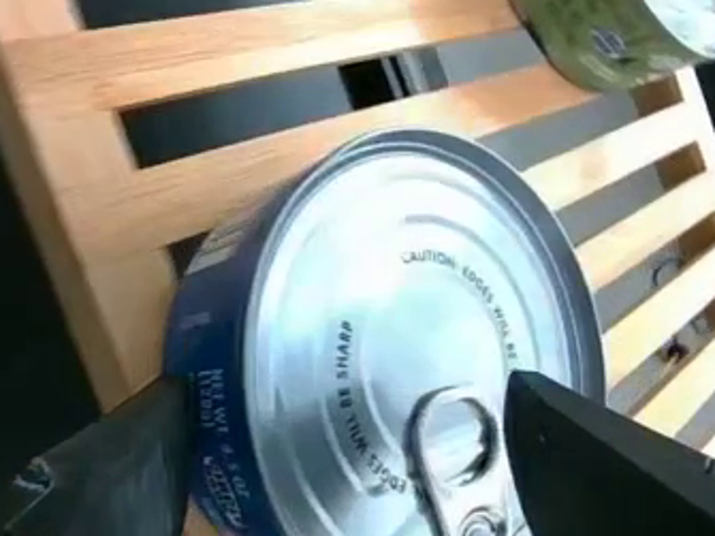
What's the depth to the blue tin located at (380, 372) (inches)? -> 4.7 inches
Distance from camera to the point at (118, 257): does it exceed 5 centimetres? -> yes
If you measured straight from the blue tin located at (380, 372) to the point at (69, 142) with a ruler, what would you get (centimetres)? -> 7.0 centimetres
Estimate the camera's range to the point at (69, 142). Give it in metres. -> 0.125 metres
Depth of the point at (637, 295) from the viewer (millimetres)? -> 240 millimetres
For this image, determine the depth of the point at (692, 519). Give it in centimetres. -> 6.6 centimetres
